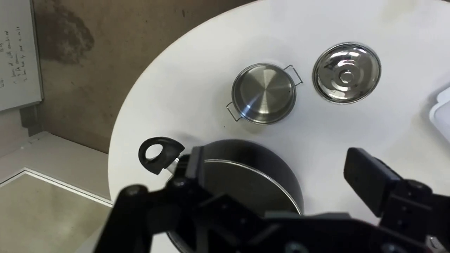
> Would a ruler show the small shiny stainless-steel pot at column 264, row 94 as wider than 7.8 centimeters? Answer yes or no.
yes
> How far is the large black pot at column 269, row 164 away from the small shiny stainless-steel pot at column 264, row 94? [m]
0.118 meters
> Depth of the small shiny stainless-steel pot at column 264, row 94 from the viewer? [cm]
43.8 centimeters
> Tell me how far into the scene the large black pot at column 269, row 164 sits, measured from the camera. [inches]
16.2 inches
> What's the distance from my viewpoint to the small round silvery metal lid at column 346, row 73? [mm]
396 millimeters
